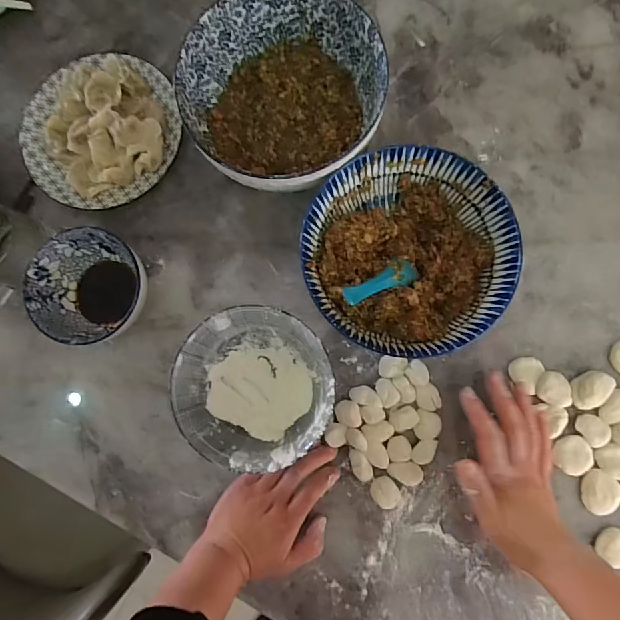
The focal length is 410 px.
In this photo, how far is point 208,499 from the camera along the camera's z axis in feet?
1.50

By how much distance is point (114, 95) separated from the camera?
487 mm

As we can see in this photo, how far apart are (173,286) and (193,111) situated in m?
0.20

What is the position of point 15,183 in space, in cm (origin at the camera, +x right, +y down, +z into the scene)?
(-37.2, -15.9, 51.1)

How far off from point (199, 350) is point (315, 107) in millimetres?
295

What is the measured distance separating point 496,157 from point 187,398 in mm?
448

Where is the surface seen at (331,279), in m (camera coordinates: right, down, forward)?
(0.022, -0.032, 0.421)

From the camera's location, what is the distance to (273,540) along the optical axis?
16.13 inches

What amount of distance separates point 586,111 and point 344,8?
0.31 meters

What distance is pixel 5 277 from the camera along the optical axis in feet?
1.55

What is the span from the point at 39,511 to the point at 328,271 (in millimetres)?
896

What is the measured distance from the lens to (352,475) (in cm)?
44.9

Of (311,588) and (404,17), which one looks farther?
(404,17)

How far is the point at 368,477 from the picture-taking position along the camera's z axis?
0.44m

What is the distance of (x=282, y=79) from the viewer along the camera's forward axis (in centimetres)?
45.9

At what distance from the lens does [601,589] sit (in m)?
0.33

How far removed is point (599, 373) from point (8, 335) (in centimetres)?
67.9

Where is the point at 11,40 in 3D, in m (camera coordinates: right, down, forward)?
(-0.404, -0.365, 0.549)

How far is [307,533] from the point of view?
0.43 m

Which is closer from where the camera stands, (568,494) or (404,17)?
(568,494)
